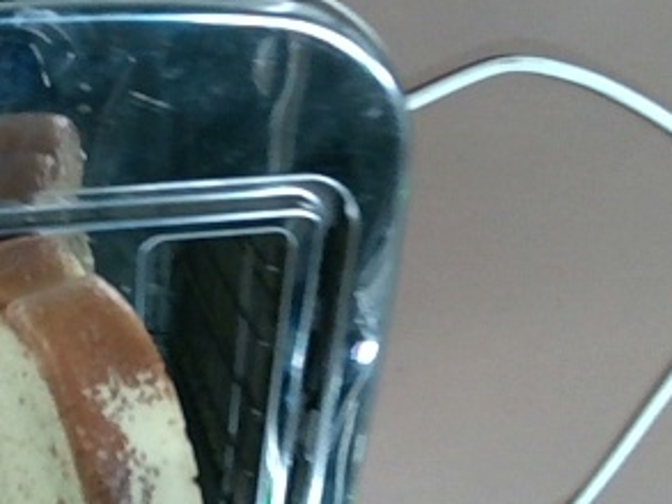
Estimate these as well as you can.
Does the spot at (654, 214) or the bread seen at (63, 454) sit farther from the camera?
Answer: The more distant is the spot at (654, 214).
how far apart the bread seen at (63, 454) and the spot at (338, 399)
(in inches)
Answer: Somewhere around 4.4 inches.
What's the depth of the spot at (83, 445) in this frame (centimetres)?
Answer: It's about 13.6 centimetres away.
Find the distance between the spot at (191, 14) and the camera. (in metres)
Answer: Looks like 0.177 metres.
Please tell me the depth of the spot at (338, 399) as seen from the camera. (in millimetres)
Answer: Estimated at 245 millimetres.
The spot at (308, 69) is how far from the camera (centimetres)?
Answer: Estimated at 19.3 centimetres.
